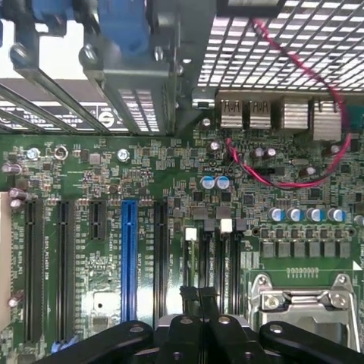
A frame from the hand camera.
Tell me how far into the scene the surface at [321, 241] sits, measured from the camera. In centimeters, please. Roughly 20.0 cm.
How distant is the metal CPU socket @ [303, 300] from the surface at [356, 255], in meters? Looks like 0.050 m.
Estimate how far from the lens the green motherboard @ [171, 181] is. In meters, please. Close to 0.200 m.
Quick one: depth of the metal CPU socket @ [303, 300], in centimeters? Around 19.6 cm.
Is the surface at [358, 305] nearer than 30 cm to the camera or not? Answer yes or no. Yes
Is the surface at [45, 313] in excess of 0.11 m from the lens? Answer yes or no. Yes
